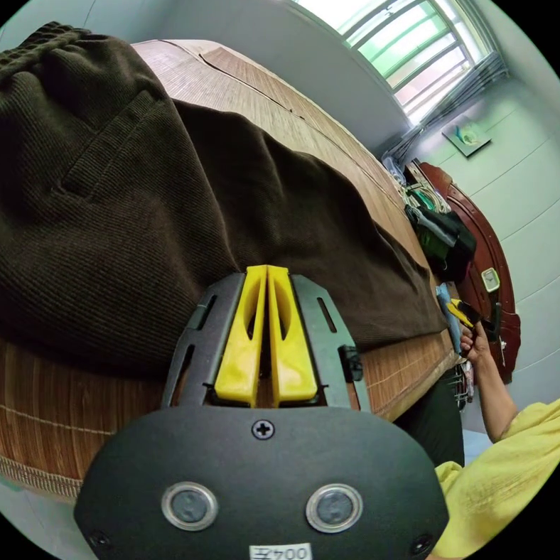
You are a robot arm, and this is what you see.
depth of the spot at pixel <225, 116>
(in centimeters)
17.8 centimeters
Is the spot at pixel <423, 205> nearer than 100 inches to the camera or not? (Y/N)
Y
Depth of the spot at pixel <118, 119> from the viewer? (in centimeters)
8.8 centimeters
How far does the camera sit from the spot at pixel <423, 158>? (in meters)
2.217 meters
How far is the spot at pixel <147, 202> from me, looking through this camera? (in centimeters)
11.1 centimeters
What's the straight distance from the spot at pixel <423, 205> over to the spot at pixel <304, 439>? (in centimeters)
203.2 centimeters
